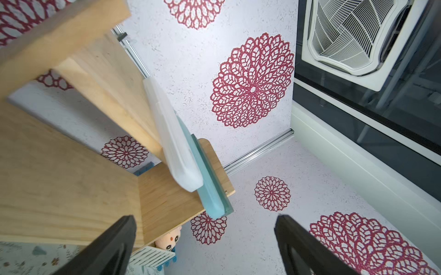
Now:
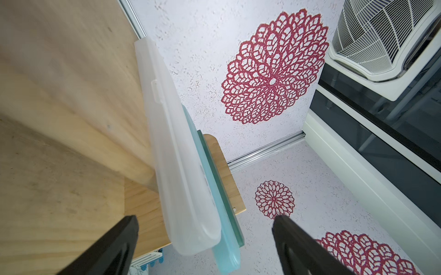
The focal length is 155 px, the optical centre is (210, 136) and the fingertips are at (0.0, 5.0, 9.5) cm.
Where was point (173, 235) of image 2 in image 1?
[174, 176]
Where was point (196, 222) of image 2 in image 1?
[184, 168]
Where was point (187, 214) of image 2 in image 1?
[181, 165]
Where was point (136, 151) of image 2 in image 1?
[153, 136]
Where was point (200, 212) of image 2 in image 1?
[186, 164]
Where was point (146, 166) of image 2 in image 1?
[158, 145]
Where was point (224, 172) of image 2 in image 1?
[217, 165]
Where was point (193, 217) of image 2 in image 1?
[183, 166]
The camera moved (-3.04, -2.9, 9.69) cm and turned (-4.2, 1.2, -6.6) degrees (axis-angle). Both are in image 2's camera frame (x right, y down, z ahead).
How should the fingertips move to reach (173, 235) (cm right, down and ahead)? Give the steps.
Same point in image 1: (174, 176)
Lens distortion: small
Corrected for the turn = (174, 176) rotated by (4.2, -1.2, 6.6) degrees = (167, 160)
Shift in y = 160 - 235 = -75 px
Pixels from centre = 160 - 136 = 24 px
Depth = (focal length · move down - pixels from centre · move ahead) / shift = (155 · (-2.9) - 24 · 9.69) / (-75) = (-449.5 - 232.56) / (-75) = -682.06 / (-75) = 9.1 cm
Right of the camera ≈ -2.1 cm
Down from the camera ≈ 5.5 cm
From the fingertips = (right, down, depth) - fingertips = (-2.1, 5.5, 9.1) - (0.0, 5.0, 9.5) = (-2.1, 0.5, -0.4) cm
Between the fingers? maybe
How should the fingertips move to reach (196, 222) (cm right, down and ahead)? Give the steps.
Same point in image 1: (184, 168)
Lens distortion: small
Corrected for the turn = (184, 168) rotated by (4.2, -1.2, 6.6) degrees = (178, 153)
Shift in y = 153 - 222 = -69 px
Pixels from centre = 153 - 136 = 17 px
Depth = (focal length · move down - pixels from centre · move ahead) / shift = (155 · (-2.9) - 17 · 9.69) / (-69) = (-449.5 - 164.73) / (-69) = -614.23 / (-69) = 8.9 cm
Right of the camera ≈ -0.8 cm
Down from the camera ≈ 4.7 cm
From the fingertips = (right, down, depth) - fingertips = (-0.8, 4.7, 8.9) - (0.0, 5.0, 9.5) = (-0.8, -0.3, -0.6) cm
Between the fingers? yes
